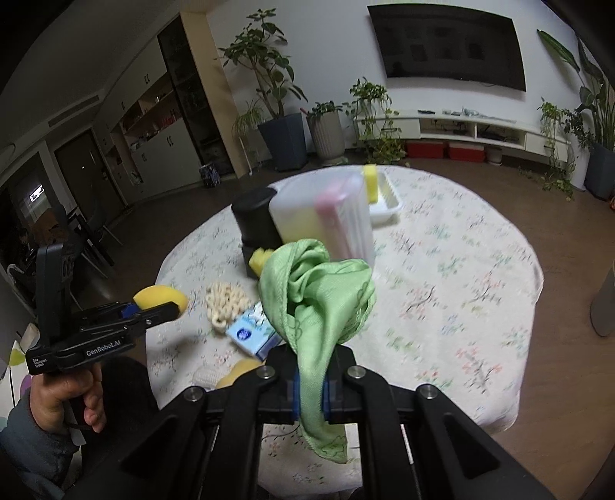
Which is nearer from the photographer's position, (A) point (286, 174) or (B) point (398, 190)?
(B) point (398, 190)

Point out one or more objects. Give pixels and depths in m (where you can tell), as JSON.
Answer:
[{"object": "round table", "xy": [461, 269], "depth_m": 0.265}, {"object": "cream rope toy", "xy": [225, 302]}, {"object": "ball", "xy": [158, 296], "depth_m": 0.207}, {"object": "green cloth", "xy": [319, 292], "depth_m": 0.104}]

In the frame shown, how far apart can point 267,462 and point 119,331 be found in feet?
0.554

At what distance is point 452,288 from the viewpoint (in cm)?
24.9

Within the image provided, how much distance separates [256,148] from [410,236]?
2.492 m

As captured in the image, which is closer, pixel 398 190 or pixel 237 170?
pixel 398 190

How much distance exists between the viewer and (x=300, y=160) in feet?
6.821

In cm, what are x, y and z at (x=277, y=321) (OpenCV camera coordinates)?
(-1.3, 2.3, 9.6)

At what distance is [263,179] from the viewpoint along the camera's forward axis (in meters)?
2.176

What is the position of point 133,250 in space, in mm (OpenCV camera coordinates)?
(-1801, -172, 1940)

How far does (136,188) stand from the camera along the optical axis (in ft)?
11.042

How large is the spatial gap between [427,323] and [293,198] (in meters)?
0.199

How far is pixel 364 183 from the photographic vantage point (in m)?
0.250

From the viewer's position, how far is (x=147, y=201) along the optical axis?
3.430 m

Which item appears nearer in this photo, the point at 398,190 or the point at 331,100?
the point at 398,190

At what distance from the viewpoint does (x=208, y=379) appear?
0.231m

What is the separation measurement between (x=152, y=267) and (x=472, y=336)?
6.346 ft

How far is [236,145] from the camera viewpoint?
230.7 cm
